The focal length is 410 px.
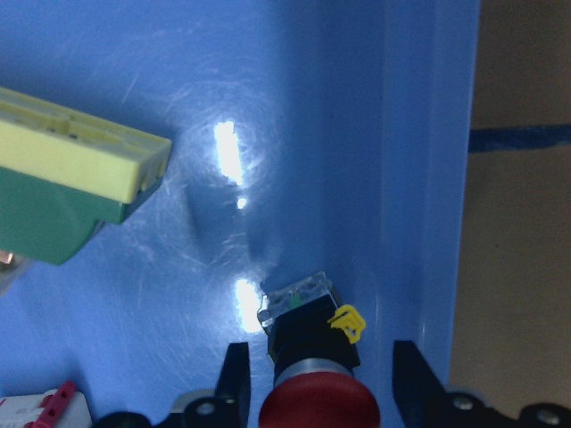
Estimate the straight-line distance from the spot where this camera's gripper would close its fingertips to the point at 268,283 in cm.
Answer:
5.2

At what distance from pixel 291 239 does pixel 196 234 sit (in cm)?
4.4

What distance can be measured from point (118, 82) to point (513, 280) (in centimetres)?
20.7

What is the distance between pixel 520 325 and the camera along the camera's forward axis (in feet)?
0.704

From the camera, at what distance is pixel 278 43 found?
170mm

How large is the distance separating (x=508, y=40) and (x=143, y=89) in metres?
0.155

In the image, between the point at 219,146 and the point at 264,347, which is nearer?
the point at 219,146

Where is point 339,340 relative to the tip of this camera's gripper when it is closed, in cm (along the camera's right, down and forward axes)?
(0.8, -0.7, 0.5)

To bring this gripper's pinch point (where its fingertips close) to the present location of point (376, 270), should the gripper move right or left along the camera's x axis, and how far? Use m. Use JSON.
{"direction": "right", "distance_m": 0.031}

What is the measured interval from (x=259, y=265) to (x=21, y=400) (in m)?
0.142

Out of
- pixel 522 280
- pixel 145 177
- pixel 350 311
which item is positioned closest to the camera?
pixel 145 177

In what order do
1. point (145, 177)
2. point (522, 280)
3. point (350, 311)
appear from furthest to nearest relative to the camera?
point (522, 280), point (350, 311), point (145, 177)

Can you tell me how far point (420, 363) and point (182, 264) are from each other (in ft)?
0.380

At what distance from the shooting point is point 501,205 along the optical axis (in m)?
0.195

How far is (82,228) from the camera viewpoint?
145mm

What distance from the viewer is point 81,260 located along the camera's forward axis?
19.4 centimetres

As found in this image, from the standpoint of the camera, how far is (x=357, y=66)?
0.173 meters

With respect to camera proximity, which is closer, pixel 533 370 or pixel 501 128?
pixel 501 128

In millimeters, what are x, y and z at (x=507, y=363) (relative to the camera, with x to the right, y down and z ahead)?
(117, 81, 221)

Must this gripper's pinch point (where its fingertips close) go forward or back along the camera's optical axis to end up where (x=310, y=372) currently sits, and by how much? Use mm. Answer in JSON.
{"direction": "back", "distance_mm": 19}

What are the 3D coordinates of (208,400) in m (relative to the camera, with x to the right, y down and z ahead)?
(-0.022, 0.051, 0.113)

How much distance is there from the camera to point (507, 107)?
18.2cm

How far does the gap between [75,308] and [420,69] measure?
19.5cm

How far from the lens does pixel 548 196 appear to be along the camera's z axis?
19.5 centimetres

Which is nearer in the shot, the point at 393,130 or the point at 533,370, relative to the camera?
the point at 393,130

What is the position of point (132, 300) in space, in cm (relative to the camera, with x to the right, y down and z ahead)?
(-7.7, 4.2, 20.1)

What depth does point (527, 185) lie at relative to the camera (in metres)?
0.193
